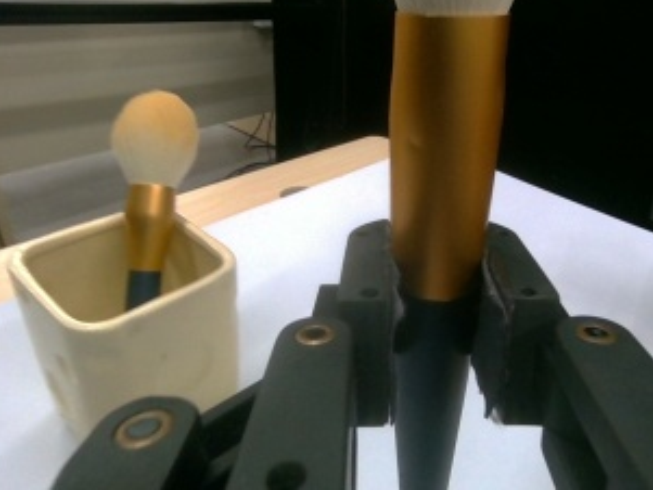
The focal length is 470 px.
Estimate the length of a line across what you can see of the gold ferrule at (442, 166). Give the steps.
Physical size ≈ 4.7 cm
Opposite edges: (434, 300), (452, 18)
Apparent size = √((452 - 434)² + (300 - 18)²) = 283 px
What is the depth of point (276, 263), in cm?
41.9
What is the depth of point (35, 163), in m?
1.303
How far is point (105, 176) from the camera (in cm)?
161.6
